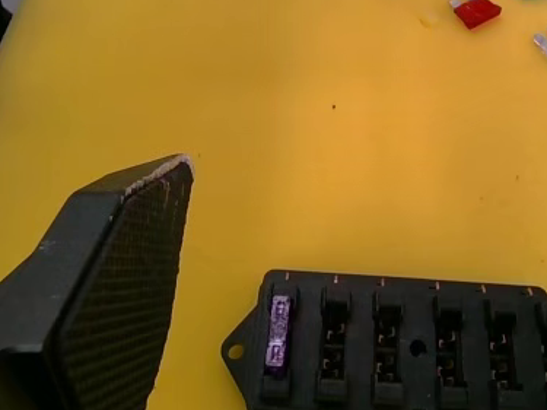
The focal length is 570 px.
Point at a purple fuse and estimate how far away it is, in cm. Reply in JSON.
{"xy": [279, 330], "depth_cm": 15.0}
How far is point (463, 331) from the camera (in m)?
0.158
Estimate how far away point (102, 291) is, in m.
0.065
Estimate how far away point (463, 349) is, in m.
0.155
